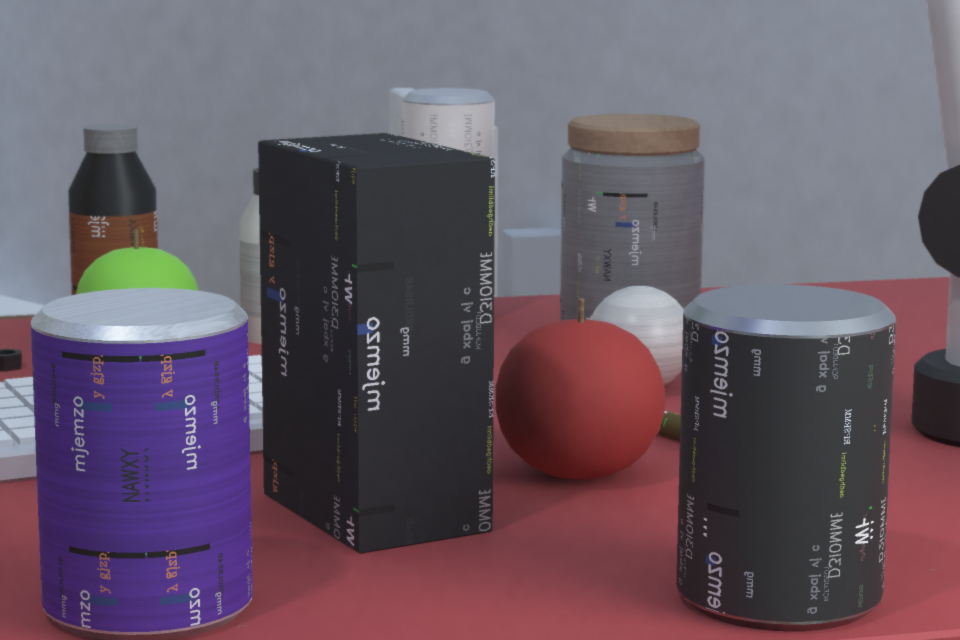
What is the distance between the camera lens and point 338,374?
2.666 ft

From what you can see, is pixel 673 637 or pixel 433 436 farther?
pixel 433 436

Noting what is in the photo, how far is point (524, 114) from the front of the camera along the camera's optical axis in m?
4.174

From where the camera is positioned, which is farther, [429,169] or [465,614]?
[429,169]

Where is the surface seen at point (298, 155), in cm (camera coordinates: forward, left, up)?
(82.5, 7.1, 6.4)

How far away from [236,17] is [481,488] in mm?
3999

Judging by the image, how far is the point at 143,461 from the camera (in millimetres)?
702

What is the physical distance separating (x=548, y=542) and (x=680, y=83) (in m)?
3.133

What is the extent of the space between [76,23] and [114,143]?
13.389 ft

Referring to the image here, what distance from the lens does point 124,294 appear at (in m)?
0.749

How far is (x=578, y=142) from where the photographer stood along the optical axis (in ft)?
3.698

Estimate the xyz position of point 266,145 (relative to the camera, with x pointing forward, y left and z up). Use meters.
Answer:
(0.852, 0.086, 0.071)

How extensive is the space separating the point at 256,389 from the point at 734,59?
290.5 centimetres

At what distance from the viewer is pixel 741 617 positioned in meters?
0.731

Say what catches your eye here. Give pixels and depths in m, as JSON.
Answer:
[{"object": "box", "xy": [378, 336], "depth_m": 0.799}]

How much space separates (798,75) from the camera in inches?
146.31

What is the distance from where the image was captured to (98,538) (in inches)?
27.89
